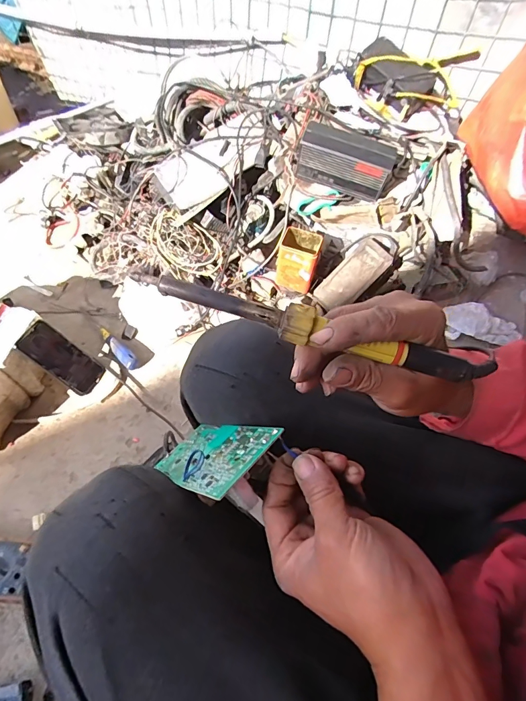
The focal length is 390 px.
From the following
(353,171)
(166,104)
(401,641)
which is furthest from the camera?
(166,104)

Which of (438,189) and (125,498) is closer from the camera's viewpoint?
(125,498)

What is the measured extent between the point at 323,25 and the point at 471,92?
366 millimetres

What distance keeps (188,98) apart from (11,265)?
0.641 m

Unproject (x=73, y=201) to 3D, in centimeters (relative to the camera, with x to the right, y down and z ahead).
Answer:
(-55.5, -43.7, 113.6)

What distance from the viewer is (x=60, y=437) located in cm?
77.0

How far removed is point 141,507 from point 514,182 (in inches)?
32.70

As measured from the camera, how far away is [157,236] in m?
0.931

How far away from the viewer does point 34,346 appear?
2.467 ft

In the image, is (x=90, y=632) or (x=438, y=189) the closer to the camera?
(x=90, y=632)

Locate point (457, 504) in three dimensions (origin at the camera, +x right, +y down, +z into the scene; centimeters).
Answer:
(16.7, 13.2, 33.3)

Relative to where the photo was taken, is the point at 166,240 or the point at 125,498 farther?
the point at 166,240

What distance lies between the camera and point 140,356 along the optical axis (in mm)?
888

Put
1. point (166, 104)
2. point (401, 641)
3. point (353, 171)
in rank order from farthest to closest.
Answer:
1. point (166, 104)
2. point (353, 171)
3. point (401, 641)

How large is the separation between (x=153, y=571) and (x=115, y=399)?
2.079 feet

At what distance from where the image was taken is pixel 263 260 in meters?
0.962

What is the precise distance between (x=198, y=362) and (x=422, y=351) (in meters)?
0.181

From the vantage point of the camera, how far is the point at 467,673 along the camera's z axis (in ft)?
0.683

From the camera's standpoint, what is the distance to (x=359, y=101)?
2.764 ft

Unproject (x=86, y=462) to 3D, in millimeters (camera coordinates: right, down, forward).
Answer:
(-338, 214, 744)

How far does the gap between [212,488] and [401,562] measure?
0.122m

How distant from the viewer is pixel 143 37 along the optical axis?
1130 millimetres

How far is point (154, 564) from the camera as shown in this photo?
0.232 m
